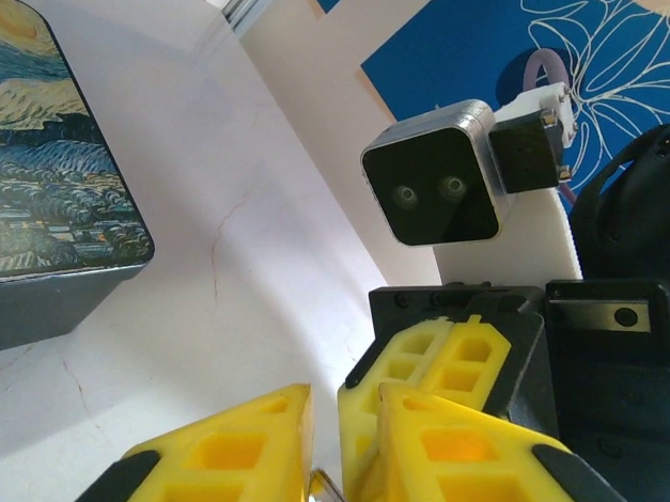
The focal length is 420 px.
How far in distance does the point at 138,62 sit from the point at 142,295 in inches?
11.23

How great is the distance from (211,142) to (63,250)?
314mm

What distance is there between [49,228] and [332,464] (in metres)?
0.279

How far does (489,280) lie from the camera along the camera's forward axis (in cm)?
16.4

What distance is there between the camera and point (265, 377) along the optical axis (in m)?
0.344

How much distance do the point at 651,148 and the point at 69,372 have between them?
0.312m

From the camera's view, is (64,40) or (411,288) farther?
(64,40)

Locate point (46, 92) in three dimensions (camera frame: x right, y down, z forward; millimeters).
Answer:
(-150, -83, 217)

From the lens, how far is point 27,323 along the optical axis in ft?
0.656

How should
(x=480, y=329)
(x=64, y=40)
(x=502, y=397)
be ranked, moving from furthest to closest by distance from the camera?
(x=64, y=40)
(x=480, y=329)
(x=502, y=397)

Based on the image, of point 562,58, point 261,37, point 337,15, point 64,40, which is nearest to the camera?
point 64,40

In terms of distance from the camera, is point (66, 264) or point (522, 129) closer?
point (522, 129)

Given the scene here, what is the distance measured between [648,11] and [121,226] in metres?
0.648

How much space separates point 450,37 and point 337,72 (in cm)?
18.9

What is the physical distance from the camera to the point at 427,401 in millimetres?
80

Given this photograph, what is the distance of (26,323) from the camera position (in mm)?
199

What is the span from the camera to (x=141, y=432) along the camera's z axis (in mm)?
248

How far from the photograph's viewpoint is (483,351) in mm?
119

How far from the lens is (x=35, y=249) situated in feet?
0.561

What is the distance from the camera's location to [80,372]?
9.46 inches

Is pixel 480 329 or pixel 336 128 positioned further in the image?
pixel 336 128

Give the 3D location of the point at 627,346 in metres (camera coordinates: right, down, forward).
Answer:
(0.090, 0.029, 0.128)

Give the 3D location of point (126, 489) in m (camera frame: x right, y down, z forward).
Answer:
(-0.028, 0.032, 0.056)
